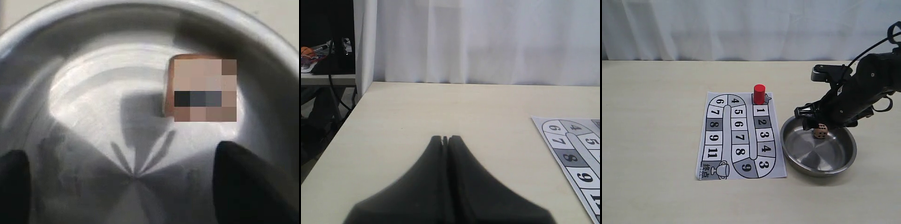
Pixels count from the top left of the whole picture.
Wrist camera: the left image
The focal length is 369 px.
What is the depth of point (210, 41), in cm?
17.1
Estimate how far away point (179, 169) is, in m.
0.19
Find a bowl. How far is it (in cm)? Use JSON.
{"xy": [92, 0], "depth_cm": 15.8}
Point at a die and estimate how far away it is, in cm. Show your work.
Location: (201, 87)
Edges: (166, 87), (236, 89)
Apparent size = √((236 - 166)² + (89 - 87)²) = 70 px
Physical size ≈ 3.0 cm
Distance from the camera = focal length × physical size / apparent size = 369 × 3.0 / 70 = 15.8 cm
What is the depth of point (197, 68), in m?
0.16
